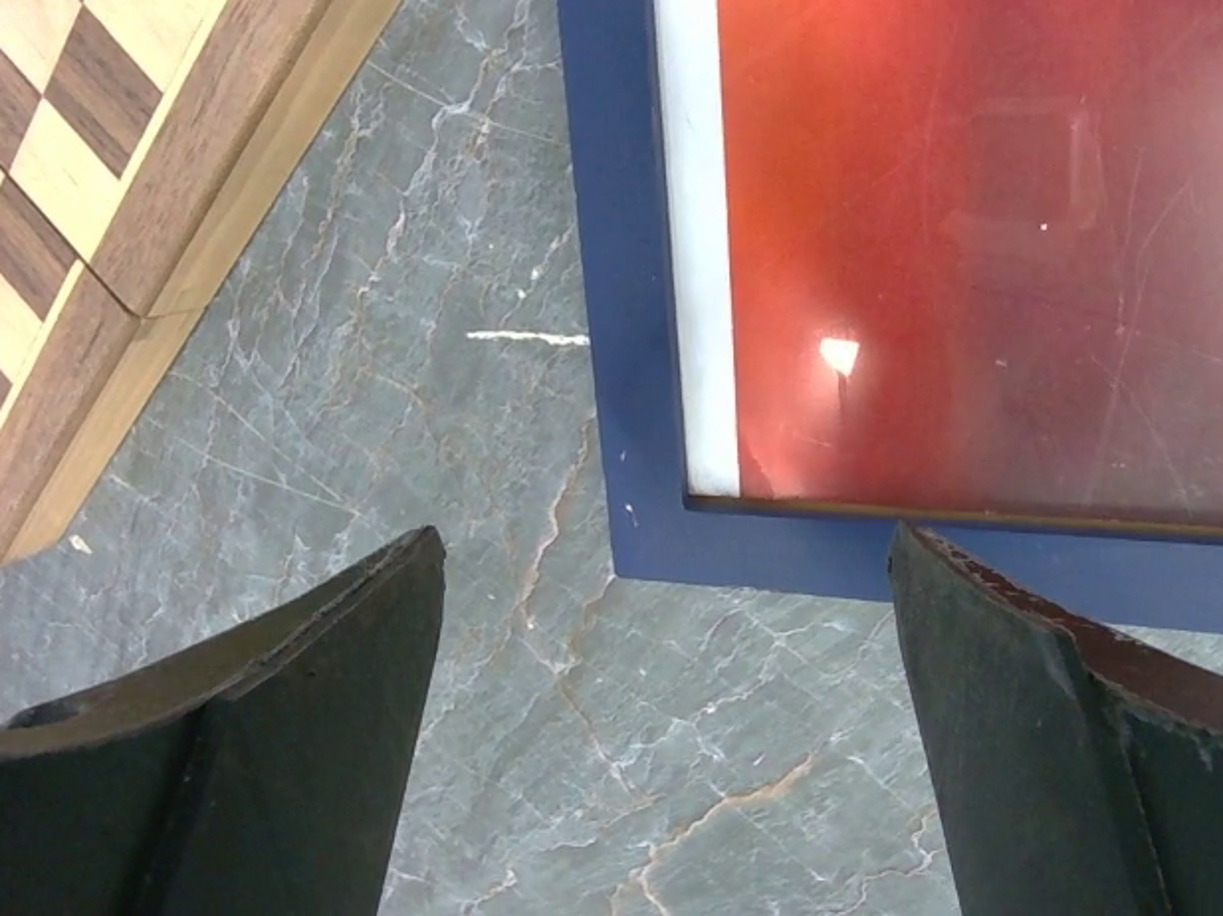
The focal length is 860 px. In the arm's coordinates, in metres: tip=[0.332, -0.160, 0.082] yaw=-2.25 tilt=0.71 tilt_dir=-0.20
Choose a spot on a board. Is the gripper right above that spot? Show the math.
Board: at (80, 108)
Spot straight below the gripper: (771, 451)
Offset right in the picture: about -0.183 m
Offset up in the picture: about 0.084 m
Picture right, in the arm's axes = (cos(yaw), sin(yaw)) = (cos(-2.25), sin(-2.25)) = (-0.628, -0.778)
Picture up, in the arm's axes = (-sin(yaw), cos(yaw)) = (0.778, -0.628)
Move = offset right * picture right + offset up * picture up = -0.183 * (-0.628, -0.778) + 0.084 * (0.778, -0.628) = (0.180, 0.090) m
New position = tip + move = (0.332, -0.160) + (0.180, 0.090) = (0.512, -0.070) m
Length of the move = sqrt(0.180^2 + 0.090^2) = 0.201 m
Lined up (within 0.02 m)? 0.201 >= 0.02, so no
